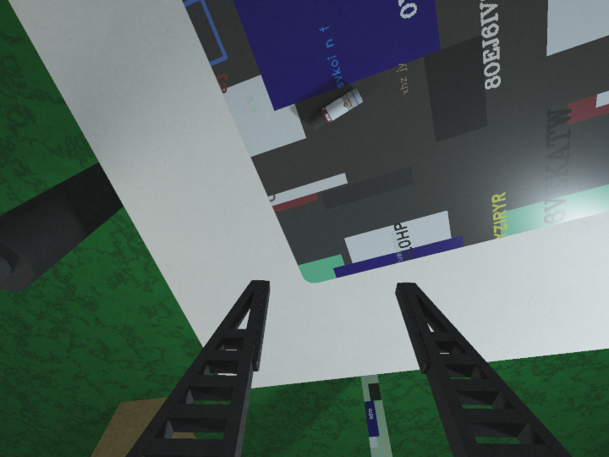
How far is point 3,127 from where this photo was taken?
1151 mm

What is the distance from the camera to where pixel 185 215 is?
0.374m

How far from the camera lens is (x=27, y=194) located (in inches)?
50.53

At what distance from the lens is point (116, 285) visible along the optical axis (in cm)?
151.2

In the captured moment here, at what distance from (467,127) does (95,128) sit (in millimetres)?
375

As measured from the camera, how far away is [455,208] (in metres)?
0.358

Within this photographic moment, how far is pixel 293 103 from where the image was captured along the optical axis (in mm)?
308

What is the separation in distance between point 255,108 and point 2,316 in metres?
2.094

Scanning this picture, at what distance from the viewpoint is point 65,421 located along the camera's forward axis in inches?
83.89

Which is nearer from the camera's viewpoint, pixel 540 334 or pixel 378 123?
pixel 378 123

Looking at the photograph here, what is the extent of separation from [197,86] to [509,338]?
20.40 inches

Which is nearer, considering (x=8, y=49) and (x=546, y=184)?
(x=546, y=184)

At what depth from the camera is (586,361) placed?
1670 mm

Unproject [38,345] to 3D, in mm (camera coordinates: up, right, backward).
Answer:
(-643, -1461, -1749)

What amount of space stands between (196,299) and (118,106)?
0.254m

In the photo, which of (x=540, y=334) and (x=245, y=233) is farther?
(x=540, y=334)

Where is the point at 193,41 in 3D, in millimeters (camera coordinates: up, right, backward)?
(167, -99, -285)
